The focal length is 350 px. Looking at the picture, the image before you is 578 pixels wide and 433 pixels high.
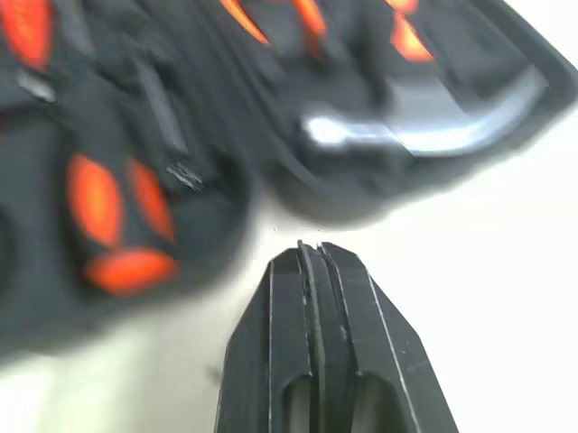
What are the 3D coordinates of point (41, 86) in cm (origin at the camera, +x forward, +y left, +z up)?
(14.9, 10.4, 5.6)

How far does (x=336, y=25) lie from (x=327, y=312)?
155 mm

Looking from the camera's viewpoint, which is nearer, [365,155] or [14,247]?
[14,247]

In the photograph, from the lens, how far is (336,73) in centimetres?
15.9

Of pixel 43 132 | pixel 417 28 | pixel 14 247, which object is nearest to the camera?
pixel 14 247

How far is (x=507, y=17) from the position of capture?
172mm

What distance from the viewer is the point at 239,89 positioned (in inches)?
5.73

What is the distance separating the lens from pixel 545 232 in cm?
14.5

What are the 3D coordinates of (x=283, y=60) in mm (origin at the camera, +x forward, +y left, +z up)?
(165, 3, 73)

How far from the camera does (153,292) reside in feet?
0.369

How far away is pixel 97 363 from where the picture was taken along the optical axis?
115mm

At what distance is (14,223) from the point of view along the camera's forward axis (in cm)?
11.6

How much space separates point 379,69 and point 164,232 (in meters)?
0.110

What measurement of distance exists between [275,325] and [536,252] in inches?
5.02

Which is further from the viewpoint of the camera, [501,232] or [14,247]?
[501,232]

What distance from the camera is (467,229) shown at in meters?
0.144

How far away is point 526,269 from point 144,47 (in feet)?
0.610

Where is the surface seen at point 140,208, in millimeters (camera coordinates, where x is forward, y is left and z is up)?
(122, 51, 3)

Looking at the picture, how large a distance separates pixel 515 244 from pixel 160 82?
0.161 m

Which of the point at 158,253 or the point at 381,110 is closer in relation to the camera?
the point at 158,253

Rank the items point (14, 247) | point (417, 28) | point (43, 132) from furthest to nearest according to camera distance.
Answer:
point (417, 28), point (43, 132), point (14, 247)

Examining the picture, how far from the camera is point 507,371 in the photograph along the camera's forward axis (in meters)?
0.117

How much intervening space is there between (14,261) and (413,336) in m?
0.117
